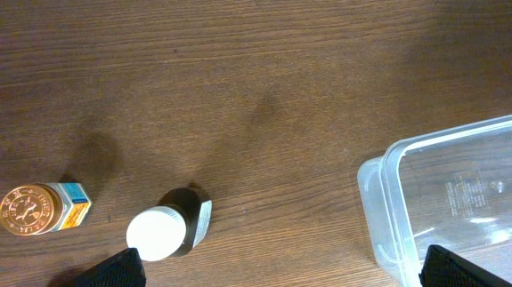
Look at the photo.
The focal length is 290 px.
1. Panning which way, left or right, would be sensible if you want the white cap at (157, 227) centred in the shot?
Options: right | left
left
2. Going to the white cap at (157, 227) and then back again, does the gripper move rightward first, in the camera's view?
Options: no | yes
no
